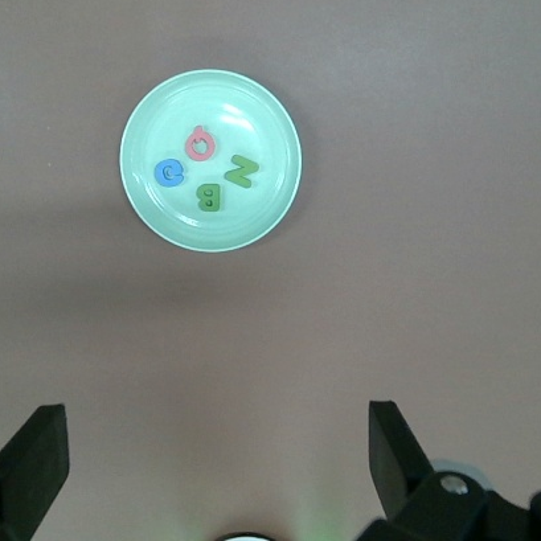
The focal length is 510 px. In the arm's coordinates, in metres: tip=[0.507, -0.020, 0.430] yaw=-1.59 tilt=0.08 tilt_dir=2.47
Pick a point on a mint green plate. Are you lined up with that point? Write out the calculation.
Mint green plate: at (212, 150)
Spot straight below the gripper: (257, 209)
Error right in the image ~ -0.050 m
Error up in the image ~ 0.068 m
Image right, in the arm's axes = (cos(yaw), sin(yaw)) = (cos(-1.59), sin(-1.59)) = (-0.019, -1.000)
Image up, in the arm's axes = (-sin(yaw), cos(yaw)) = (1.000, -0.019)
Move = error right * image right + error up * image up = -0.050 * (-0.019, -1.000) + 0.068 * (1.000, -0.019) = (0.069, 0.049) m
Target = tip + move = (0.507, -0.020) + (0.069, 0.049) = (0.576, 0.029) m
Distance to move = sqrt(0.069**2 + 0.049**2) = 0.085 m
Lined up (within 0.02 m)? 0.085 >= 0.02, so no
